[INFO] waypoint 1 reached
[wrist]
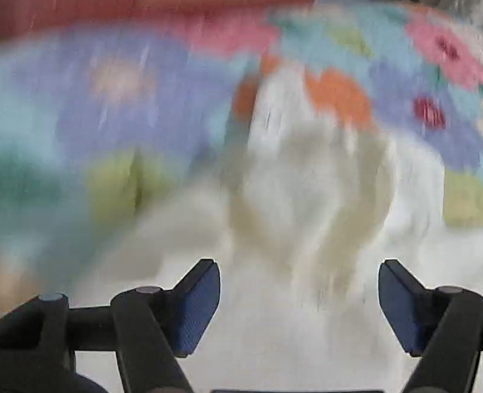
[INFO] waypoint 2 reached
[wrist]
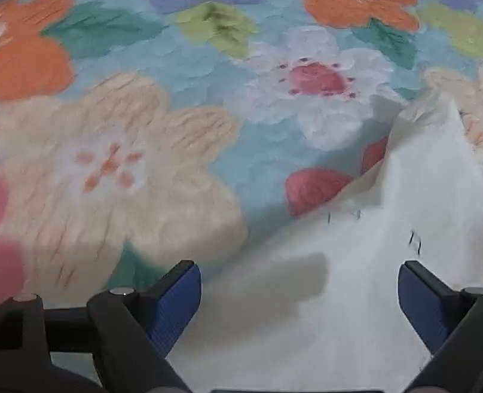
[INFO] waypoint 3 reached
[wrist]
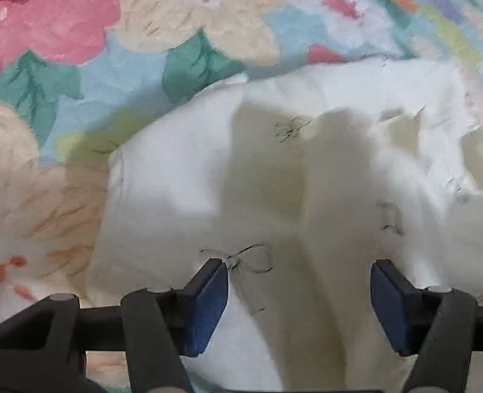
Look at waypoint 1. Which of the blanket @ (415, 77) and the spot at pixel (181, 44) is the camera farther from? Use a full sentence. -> Comparing the blanket @ (415, 77) with the spot at pixel (181, 44), the object at greater depth is the blanket @ (415, 77).
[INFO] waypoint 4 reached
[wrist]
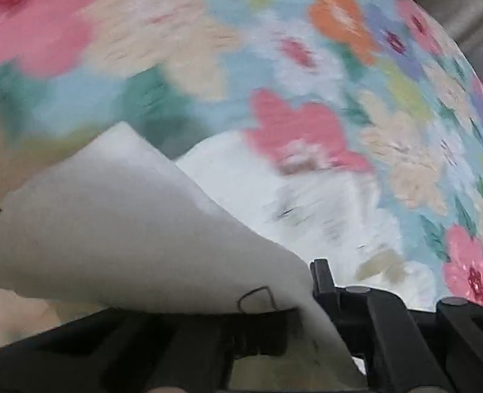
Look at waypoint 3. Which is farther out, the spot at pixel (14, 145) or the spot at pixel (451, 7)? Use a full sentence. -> Comparing the spot at pixel (14, 145) with the spot at pixel (451, 7), the object at greater depth is the spot at pixel (451, 7).
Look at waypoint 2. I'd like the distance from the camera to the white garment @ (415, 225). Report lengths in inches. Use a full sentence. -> Looking through the camera, the white garment @ (415, 225) is about 7.8 inches away.
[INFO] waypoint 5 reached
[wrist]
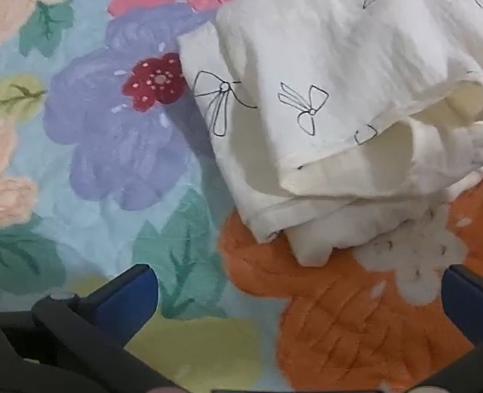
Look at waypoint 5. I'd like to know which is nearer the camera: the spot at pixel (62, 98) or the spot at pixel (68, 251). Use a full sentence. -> The spot at pixel (62, 98) and the spot at pixel (68, 251) differ in depth, and the closer of them is the spot at pixel (68, 251).
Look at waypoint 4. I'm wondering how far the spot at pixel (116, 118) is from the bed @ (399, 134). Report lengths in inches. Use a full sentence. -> The distance from the bed @ (399, 134) to the spot at pixel (116, 118) is 14.3 inches.
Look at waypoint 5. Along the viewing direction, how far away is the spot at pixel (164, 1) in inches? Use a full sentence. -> The distance between the lens and the spot at pixel (164, 1) is 12.7 inches.
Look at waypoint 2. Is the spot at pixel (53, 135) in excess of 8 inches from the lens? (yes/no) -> yes
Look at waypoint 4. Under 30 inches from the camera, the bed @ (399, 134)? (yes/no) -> yes
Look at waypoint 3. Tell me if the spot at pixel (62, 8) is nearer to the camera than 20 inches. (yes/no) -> yes
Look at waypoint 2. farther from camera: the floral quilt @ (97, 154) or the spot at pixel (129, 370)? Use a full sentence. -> Measured from the camera, the farther of the floral quilt @ (97, 154) and the spot at pixel (129, 370) is the floral quilt @ (97, 154).
